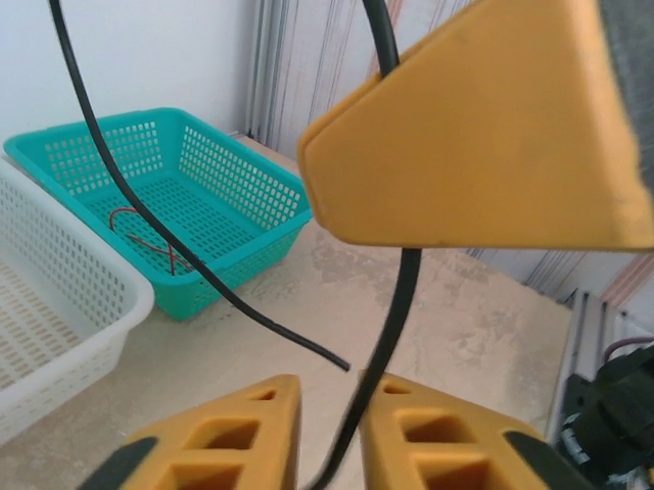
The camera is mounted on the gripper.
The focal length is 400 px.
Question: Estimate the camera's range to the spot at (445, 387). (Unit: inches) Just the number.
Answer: 18.5

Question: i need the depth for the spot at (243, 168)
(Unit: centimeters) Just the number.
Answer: 60.9

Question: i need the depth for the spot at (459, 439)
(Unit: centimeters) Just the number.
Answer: 6.6

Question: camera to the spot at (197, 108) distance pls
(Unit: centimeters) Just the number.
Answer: 83.7

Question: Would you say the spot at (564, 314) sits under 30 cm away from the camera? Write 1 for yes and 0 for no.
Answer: 0

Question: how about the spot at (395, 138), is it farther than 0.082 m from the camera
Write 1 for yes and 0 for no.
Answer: 0

